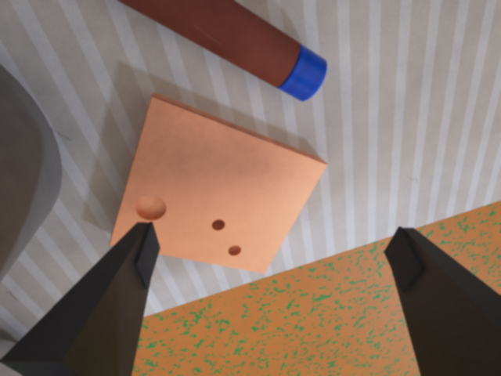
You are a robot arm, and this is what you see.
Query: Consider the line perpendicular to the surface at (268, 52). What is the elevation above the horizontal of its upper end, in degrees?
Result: 87°
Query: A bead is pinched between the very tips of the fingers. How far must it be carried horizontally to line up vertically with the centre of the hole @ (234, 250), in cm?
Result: 4cm
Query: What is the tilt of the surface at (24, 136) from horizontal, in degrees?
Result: 88°
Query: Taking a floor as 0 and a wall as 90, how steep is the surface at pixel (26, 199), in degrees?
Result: 88°
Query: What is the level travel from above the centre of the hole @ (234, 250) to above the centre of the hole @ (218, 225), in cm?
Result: 2cm
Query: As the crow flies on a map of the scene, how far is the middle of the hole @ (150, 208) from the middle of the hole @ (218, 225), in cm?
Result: 3cm
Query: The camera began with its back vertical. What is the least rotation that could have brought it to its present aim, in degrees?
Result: 60°
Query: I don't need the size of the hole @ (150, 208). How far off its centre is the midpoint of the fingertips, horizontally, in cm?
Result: 5cm
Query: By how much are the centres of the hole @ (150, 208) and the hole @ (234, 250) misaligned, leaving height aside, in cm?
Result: 5cm
